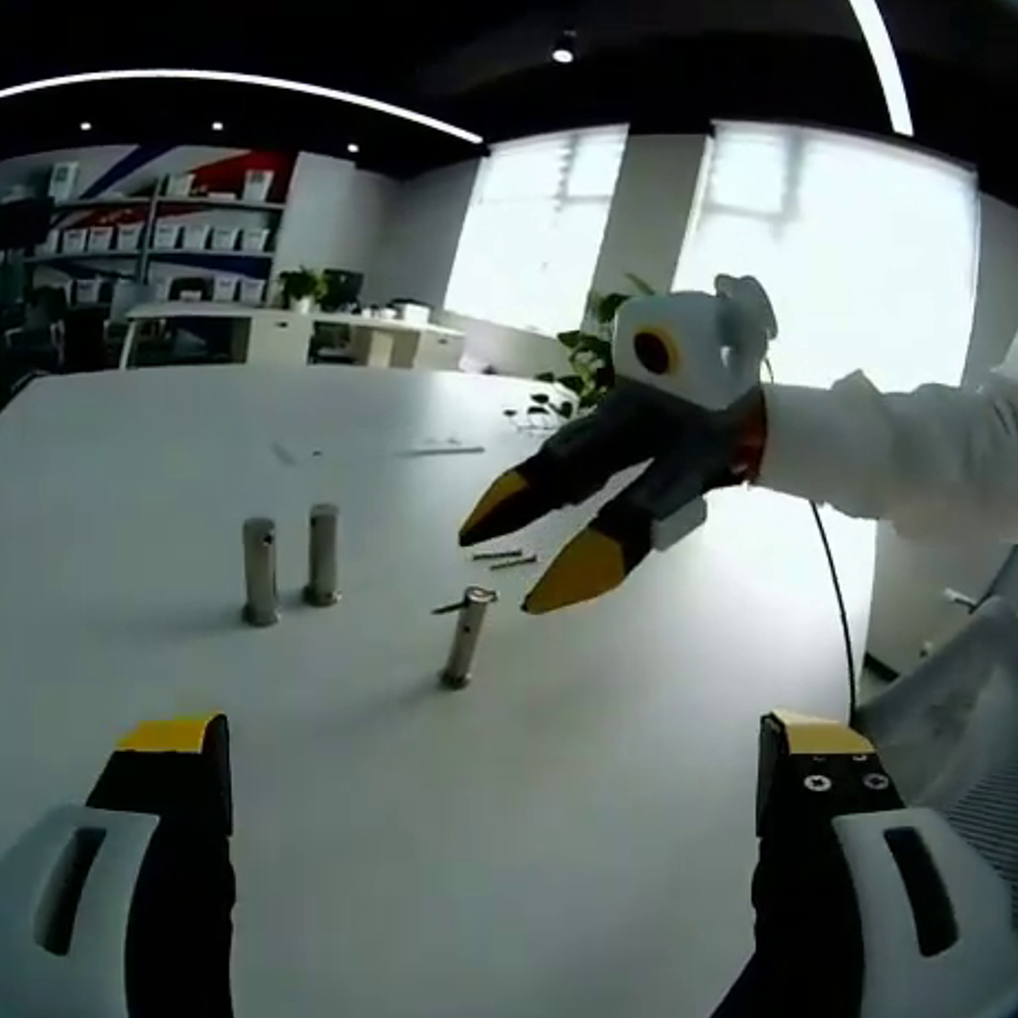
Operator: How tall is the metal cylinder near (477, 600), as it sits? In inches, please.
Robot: The metal cylinder near (477, 600) stands 2.5 inches high.
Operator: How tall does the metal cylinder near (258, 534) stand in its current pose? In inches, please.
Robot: As it sits, the metal cylinder near (258, 534) is 2.6 inches tall.
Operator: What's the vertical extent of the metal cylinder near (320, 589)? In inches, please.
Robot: As it sits, the metal cylinder near (320, 589) is 2.6 inches tall.
